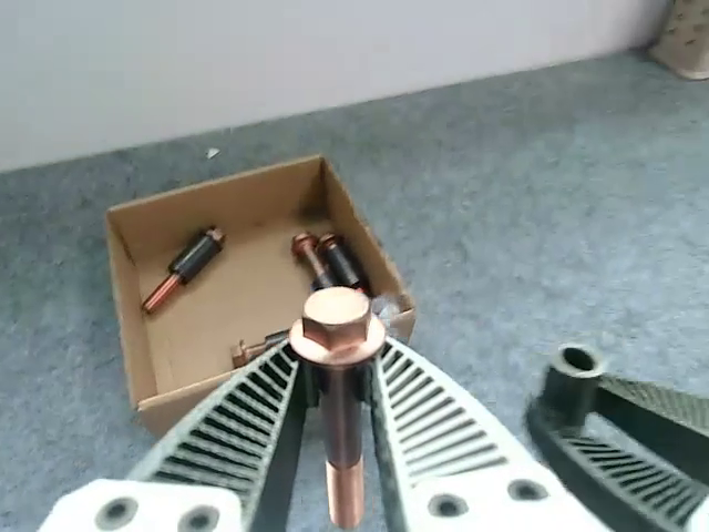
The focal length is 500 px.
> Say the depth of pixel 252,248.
37.0 centimetres.
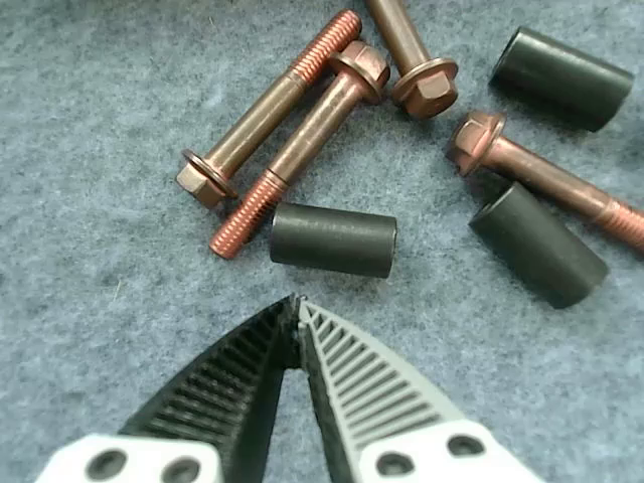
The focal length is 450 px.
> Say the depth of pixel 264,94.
13.6 centimetres.
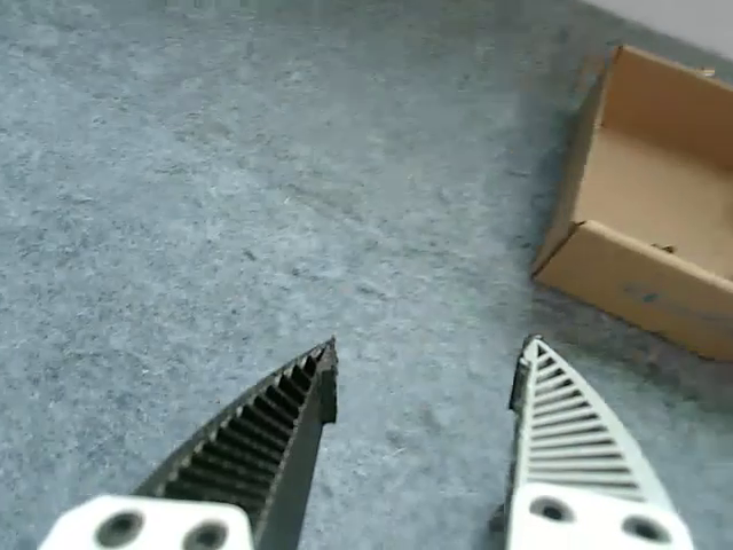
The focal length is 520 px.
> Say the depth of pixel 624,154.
31.4 centimetres.
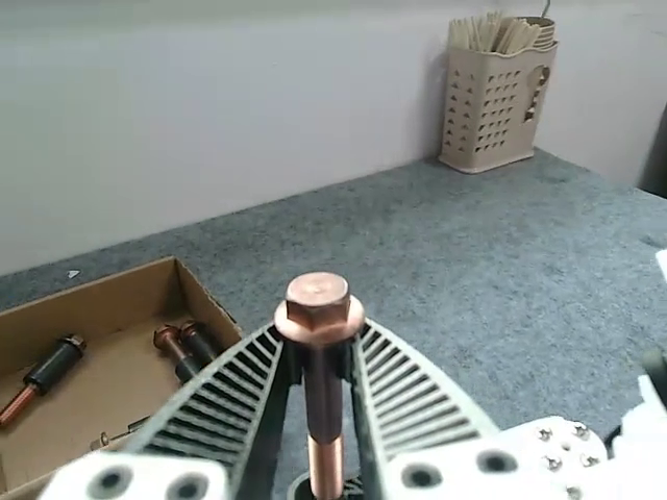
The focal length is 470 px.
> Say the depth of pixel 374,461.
8.1 centimetres.
